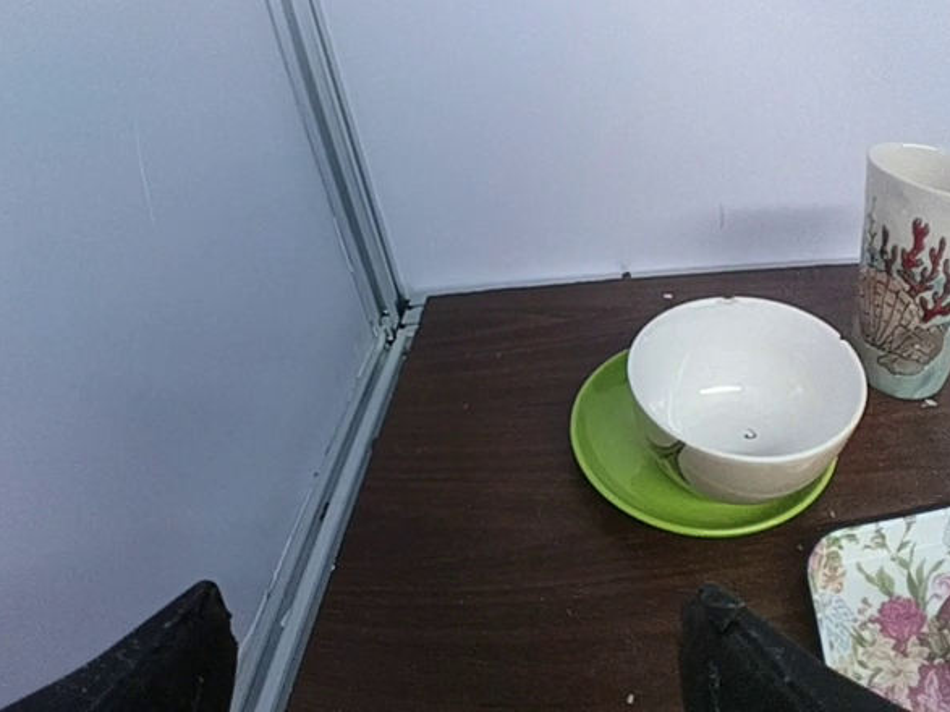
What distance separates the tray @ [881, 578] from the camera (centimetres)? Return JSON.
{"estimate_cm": 17.9}
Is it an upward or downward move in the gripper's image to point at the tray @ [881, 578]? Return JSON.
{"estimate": "down"}
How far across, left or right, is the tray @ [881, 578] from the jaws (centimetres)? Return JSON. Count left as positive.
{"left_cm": -19.5}
